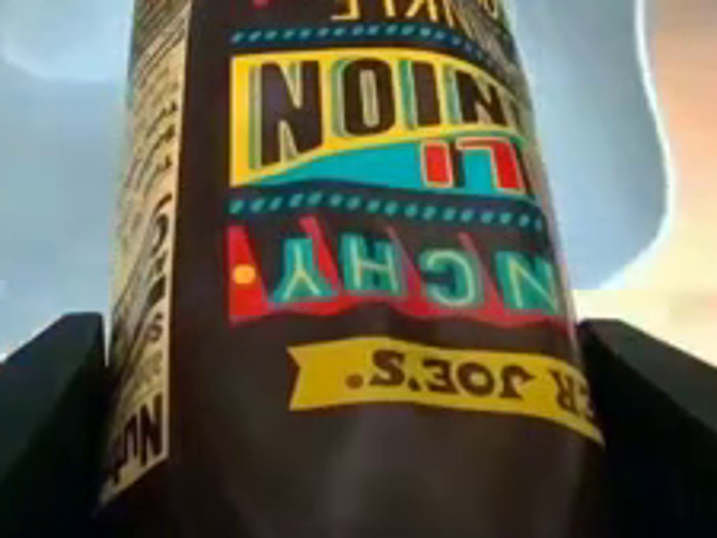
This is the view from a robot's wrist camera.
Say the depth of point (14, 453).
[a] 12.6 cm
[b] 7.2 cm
[b] 7.2 cm
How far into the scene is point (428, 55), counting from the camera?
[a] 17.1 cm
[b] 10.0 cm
[b] 10.0 cm
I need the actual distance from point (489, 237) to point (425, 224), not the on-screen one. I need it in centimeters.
0.6 cm
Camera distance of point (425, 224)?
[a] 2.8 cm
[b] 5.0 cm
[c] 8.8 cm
[c] 8.8 cm
